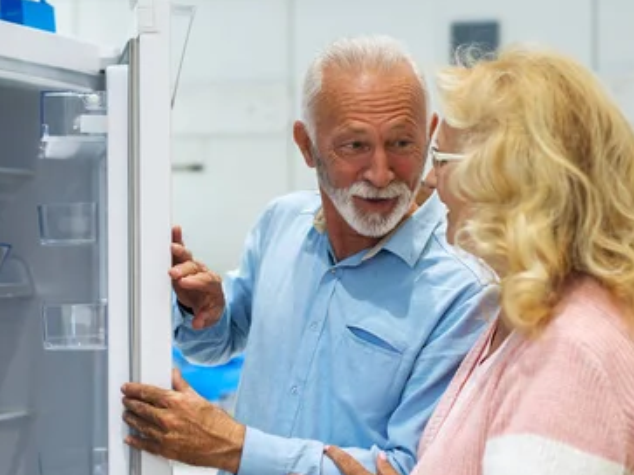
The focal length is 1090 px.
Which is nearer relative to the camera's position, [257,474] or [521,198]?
[521,198]

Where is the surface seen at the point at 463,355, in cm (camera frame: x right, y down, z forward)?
(24, 19, 176)

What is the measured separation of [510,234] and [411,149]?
57 cm

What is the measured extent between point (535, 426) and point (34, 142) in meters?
1.11

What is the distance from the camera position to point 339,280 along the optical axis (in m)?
1.91

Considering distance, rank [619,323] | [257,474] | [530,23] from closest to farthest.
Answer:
1. [619,323]
2. [257,474]
3. [530,23]

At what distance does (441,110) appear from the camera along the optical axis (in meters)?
1.51

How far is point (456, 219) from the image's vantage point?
1526mm

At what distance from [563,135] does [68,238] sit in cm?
87

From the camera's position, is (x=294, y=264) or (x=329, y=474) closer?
(x=329, y=474)

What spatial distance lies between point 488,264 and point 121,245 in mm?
525

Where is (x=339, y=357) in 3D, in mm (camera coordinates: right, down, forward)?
(38, 203, 1842)

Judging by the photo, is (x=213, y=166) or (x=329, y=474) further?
(x=213, y=166)

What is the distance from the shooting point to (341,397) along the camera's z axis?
1.82 metres

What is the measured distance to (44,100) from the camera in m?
1.74

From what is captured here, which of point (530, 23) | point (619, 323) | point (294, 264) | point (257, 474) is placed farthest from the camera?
point (530, 23)

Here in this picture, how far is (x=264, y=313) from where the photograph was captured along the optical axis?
1.96 metres

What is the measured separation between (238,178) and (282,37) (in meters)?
0.56

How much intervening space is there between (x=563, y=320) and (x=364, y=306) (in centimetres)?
57

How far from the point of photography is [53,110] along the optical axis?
5.73ft

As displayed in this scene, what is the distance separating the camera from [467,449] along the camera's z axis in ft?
4.66

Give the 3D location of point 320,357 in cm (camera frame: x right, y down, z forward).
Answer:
(1, 20, 186)

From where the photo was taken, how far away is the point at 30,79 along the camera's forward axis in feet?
5.62
